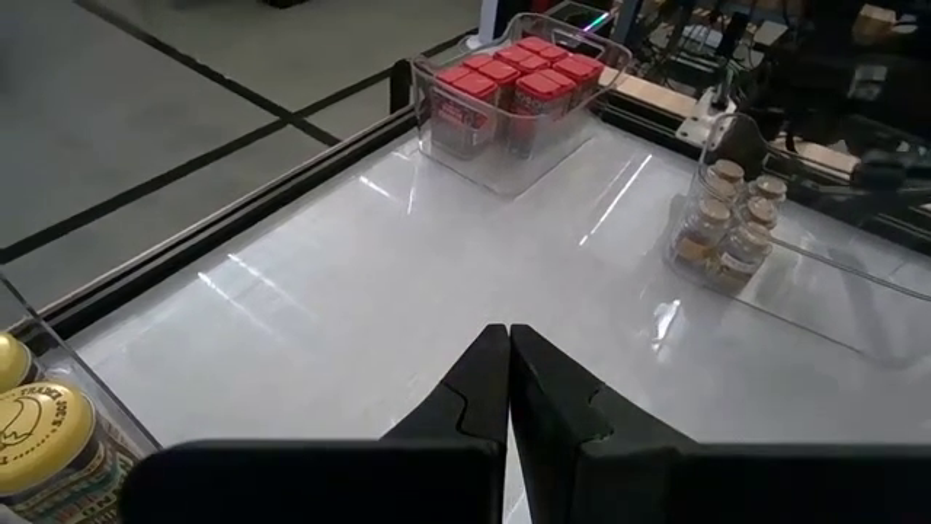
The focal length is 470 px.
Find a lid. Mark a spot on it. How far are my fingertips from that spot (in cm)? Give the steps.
Where the fingertips would meet: pixel (512, 348), depth ≈ 11.0 cm
Lid: pixel (47, 412), depth ≈ 21.1 cm
Forward = object depth − fingertip depth = 21.1 − 11.0 = 10.1 cm
Right of the fingertips ≈ -20.1 cm
Down from the fingertips ≈ 4.7 cm
Distance = √(forward² + right² + down²) = √(10.1² + (-20.1)² + 4.7²) = 23.0 cm
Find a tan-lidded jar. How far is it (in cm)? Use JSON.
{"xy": [66, 457], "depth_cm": 20.8}
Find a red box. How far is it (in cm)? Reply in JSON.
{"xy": [534, 44], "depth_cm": 62.8}
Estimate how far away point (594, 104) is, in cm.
63.2
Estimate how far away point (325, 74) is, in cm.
245.3
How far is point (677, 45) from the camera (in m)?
2.49
